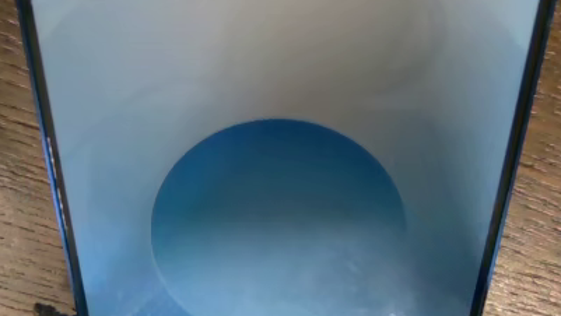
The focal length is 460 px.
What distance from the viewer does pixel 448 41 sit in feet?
0.214

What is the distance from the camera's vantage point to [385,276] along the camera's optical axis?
0.078 meters

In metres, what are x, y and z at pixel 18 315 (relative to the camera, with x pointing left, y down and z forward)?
(0.058, 0.035, 0.098)

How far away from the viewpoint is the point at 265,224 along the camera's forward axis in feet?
0.244

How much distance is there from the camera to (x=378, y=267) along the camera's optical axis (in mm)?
77

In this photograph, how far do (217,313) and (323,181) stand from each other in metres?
0.031

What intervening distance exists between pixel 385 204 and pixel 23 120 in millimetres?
67

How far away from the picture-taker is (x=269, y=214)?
0.074 metres

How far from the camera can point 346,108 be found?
2.69 inches

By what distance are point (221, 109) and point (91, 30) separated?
21 mm

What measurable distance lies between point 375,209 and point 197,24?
3.9 cm

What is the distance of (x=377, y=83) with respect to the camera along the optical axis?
0.067 meters

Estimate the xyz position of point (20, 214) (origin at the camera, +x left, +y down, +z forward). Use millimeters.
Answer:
(52, 11, 90)

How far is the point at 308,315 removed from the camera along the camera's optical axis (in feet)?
0.261

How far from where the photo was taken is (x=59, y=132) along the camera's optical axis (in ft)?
0.226

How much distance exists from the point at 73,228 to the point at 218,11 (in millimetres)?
42

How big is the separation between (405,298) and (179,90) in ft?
0.171

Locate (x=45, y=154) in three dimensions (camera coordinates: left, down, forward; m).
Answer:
(0.044, -0.001, 0.086)
